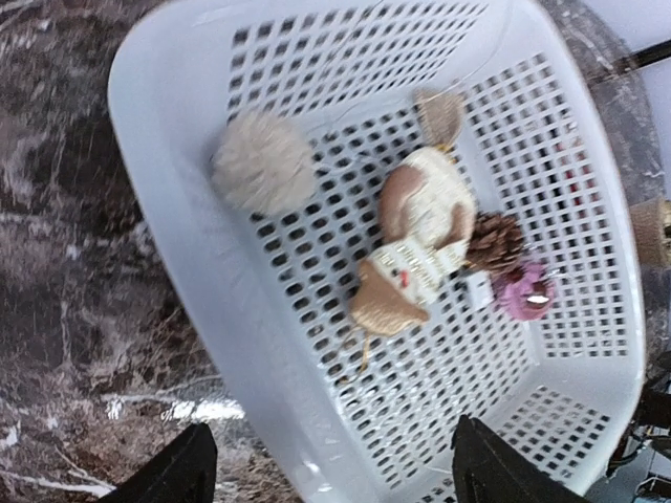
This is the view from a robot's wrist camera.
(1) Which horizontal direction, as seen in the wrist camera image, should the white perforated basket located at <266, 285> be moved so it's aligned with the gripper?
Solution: right
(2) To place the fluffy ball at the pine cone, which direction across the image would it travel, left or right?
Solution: right
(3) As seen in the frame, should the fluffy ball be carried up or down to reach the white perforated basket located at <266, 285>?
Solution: down
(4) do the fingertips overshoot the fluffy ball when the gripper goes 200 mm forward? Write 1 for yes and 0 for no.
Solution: 1
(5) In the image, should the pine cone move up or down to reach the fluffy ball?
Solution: up
